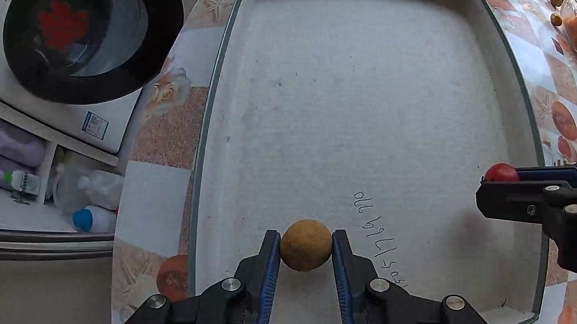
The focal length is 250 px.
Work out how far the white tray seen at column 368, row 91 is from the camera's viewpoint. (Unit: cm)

approx. 15.7 cm

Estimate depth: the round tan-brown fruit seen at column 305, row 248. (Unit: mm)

approx. 108 mm

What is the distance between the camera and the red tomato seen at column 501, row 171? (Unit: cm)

approx. 10.3 cm

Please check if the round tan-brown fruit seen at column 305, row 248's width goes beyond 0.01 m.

yep

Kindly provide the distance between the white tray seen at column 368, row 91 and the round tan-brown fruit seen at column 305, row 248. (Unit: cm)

approx. 10.9 cm

